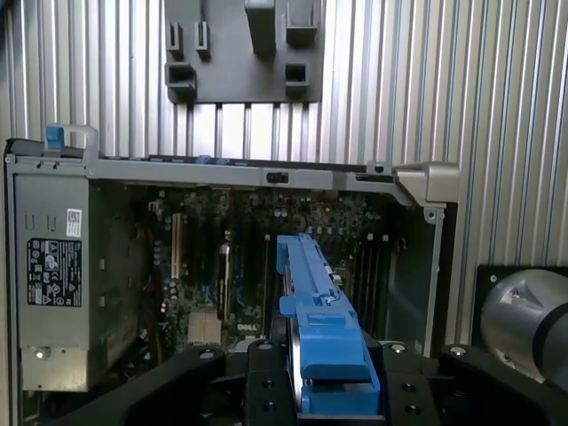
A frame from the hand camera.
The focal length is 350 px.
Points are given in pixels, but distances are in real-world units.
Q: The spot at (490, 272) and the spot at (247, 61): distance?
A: 452mm
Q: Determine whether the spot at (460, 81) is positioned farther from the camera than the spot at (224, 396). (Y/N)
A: Y
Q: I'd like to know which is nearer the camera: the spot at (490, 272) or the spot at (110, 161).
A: the spot at (110, 161)
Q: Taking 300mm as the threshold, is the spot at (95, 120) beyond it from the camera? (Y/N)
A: Y
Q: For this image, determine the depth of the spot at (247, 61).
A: 469mm
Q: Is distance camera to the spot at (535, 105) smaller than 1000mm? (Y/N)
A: Y
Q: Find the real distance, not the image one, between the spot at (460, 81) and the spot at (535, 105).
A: 114mm
